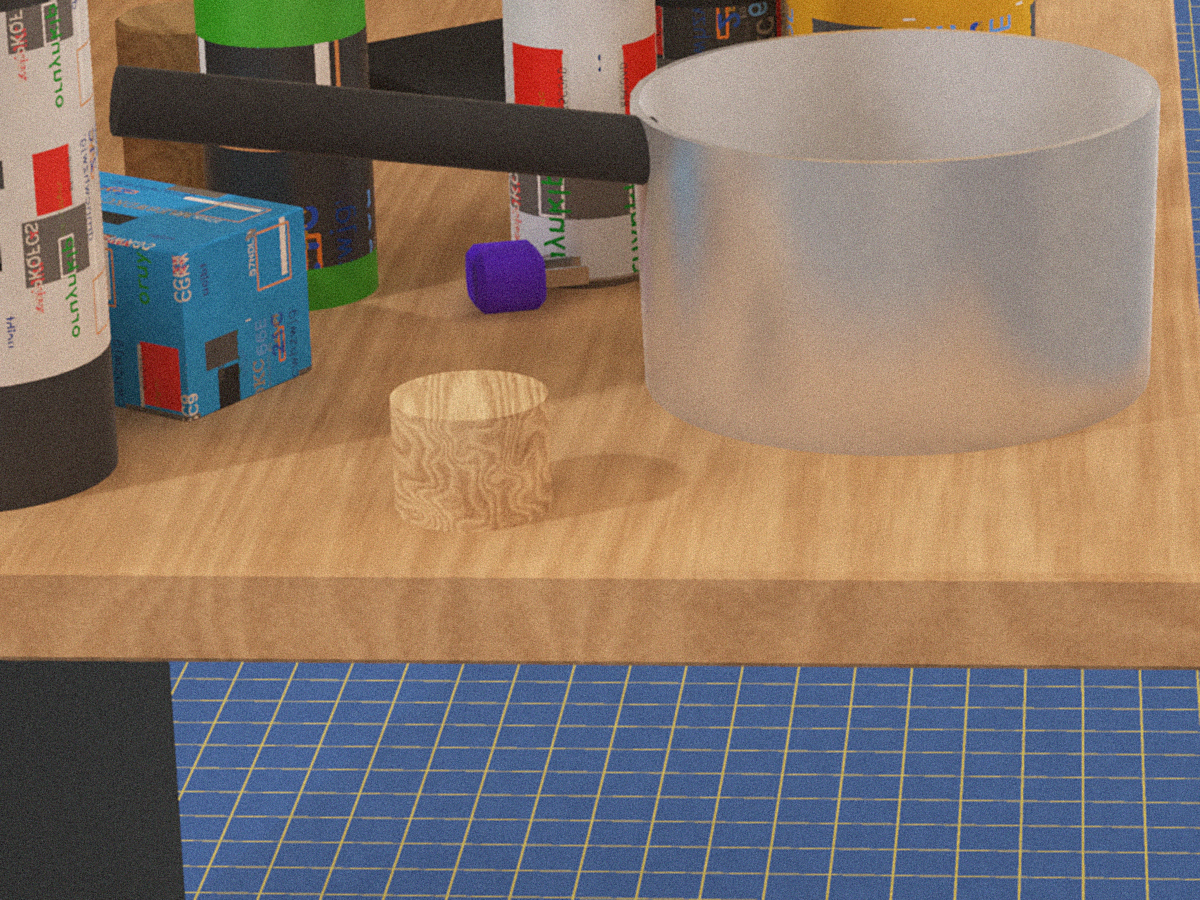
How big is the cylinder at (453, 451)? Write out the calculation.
True span ≈ 4.7 cm
Endpoints: (392, 454), (549, 448)
Span in the image = √((549 − 392)² + (454 − 448)²) = 157 px
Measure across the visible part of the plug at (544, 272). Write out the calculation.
True span ≈ 4.3 cm
Endpoints: (466, 280), (588, 269)
Span in the image = √((588 − 466)² + (280 − 269)²) = 122 px
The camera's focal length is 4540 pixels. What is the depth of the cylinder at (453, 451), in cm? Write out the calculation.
Distance from the camera = focal length × true span / span in the image = 4540 × 4.7 / 157 = 135.9 cm
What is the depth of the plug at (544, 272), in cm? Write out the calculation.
Distance from the camera = focal length × true span / span in the image = 4540 × 4.3 / 122 = 160.0 cm
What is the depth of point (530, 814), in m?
3.458
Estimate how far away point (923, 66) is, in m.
1.537
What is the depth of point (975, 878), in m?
3.324
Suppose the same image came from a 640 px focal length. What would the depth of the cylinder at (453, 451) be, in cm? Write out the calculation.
Distance from the camera = focal length × true span / span in the image = 640 × 4.7 / 157 = 19.2 cm
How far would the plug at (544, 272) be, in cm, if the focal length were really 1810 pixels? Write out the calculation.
Distance from the camera = focal length × true span / span in the image = 1810 × 4.3 / 122 = 63.8 cm
